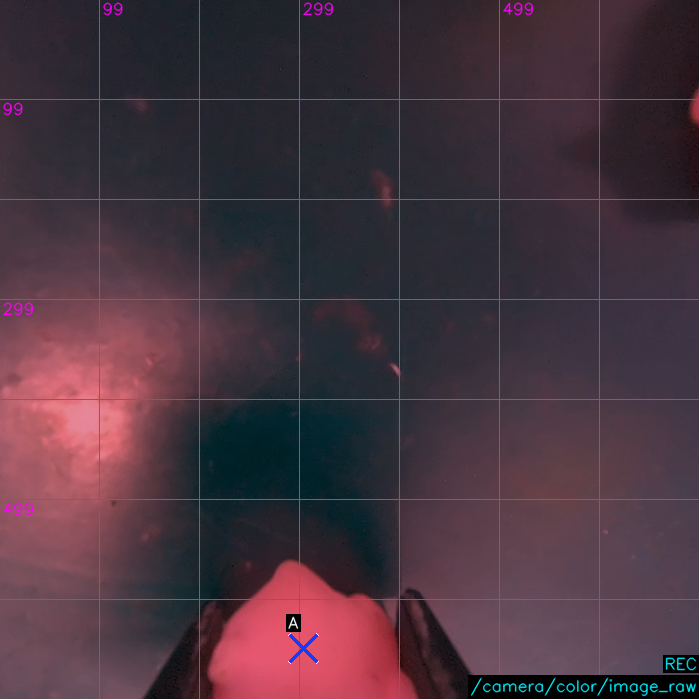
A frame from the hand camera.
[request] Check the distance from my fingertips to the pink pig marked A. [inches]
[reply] 0.5 in
